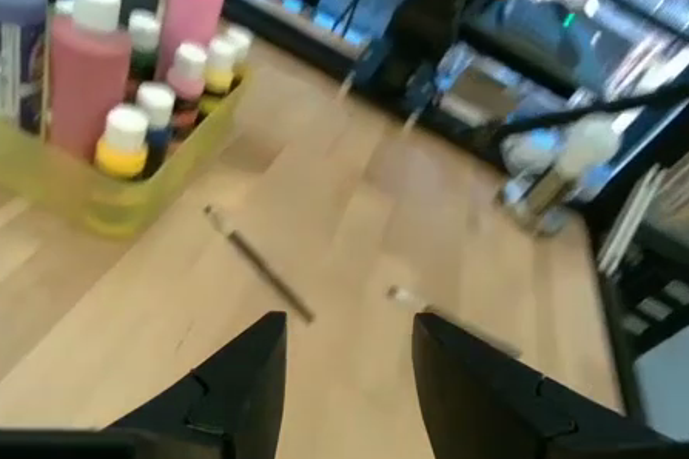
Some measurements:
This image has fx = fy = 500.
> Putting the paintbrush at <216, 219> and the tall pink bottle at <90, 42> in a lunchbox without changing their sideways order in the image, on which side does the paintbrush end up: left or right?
right
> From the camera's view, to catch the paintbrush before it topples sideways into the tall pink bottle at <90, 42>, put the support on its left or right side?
left
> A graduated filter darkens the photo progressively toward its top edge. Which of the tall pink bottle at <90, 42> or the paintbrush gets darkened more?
the tall pink bottle
